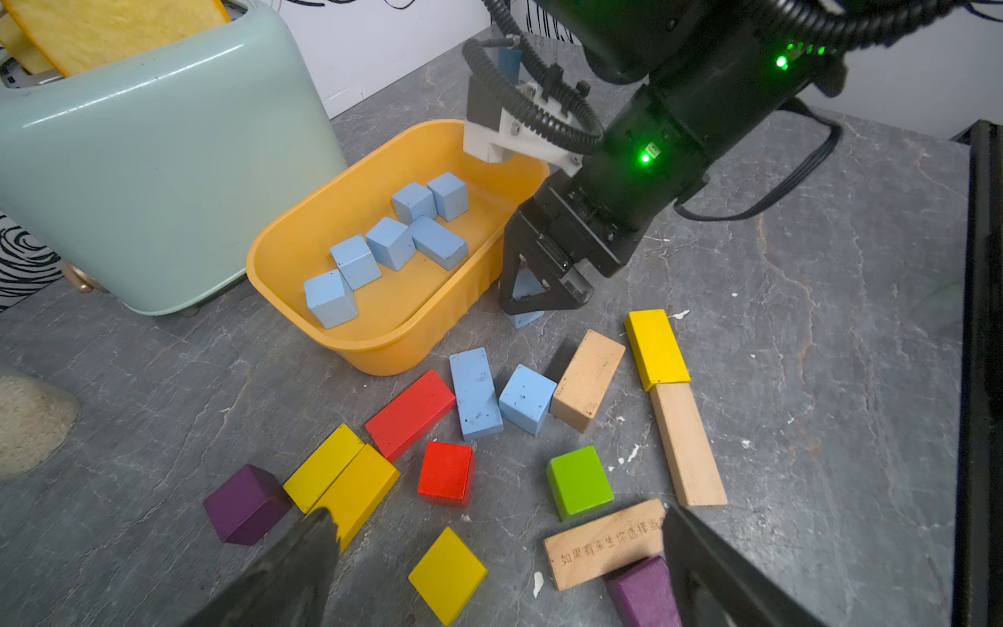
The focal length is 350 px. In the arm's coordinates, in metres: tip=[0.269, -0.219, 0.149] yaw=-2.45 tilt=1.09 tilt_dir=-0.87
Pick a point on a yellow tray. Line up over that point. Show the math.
Yellow tray: at (339, 207)
Spot straight below the gripper: (506, 551)
Error right in the image: about -0.149 m
Error up in the image: about 0.249 m
Image right, in the arm's axes = (cos(yaw), sin(yaw)) = (cos(-2.45), sin(-2.45)) = (-0.770, -0.638)
Image up, in the arm's axes = (-sin(yaw), cos(yaw)) = (0.638, -0.770)
Move = error right * image right + error up * image up = -0.149 * (-0.770, -0.638) + 0.249 * (0.638, -0.770) = (0.274, -0.097) m
Goal = tip + move = (0.269, -0.219) + (0.274, -0.097) = (0.543, -0.316) m
Length of the move = sqrt(0.274^2 + (-0.097)^2) = 0.291 m
Lined up before the move (within 0.02 m)? 0.291 >= 0.02, so no
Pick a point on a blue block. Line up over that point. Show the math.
Blue block: at (468, 364)
Spot straight below the gripper: (506, 551)
Error right in the image: about -0.027 m
Error up in the image: about 0.112 m
Image right, in the arm's axes = (cos(yaw), sin(yaw)) = (cos(-2.45), sin(-2.45)) = (-0.770, -0.638)
Image up, in the arm's axes = (-sin(yaw), cos(yaw)) = (0.638, -0.770)
Move = error right * image right + error up * image up = -0.027 * (-0.770, -0.638) + 0.112 * (0.638, -0.770) = (0.092, -0.069) m
Goal = tip + move = (0.269, -0.219) + (0.092, -0.069) = (0.361, -0.288) m
Length of the move = sqrt(0.092^2 + (-0.069)^2) = 0.115 m
Lined up before the move (within 0.02 m)? 0.115 >= 0.02, so no
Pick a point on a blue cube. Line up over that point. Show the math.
Blue cube: at (329, 292)
Spot straight below the gripper: (506, 551)
Error right in the image: about -0.141 m
Error up in the image: about 0.166 m
Image right, in the arm's axes = (cos(yaw), sin(yaw)) = (cos(-2.45), sin(-2.45)) = (-0.770, -0.638)
Image up, in the arm's axes = (-sin(yaw), cos(yaw)) = (0.638, -0.770)
Move = error right * image right + error up * image up = -0.141 * (-0.770, -0.638) + 0.166 * (0.638, -0.770) = (0.214, -0.038) m
Goal = tip + move = (0.269, -0.219) + (0.214, -0.038) = (0.483, -0.257) m
Length of the move = sqrt(0.214^2 + (-0.038)^2) = 0.217 m
Lined up before the move (within 0.02 m)? 0.217 >= 0.02, so no
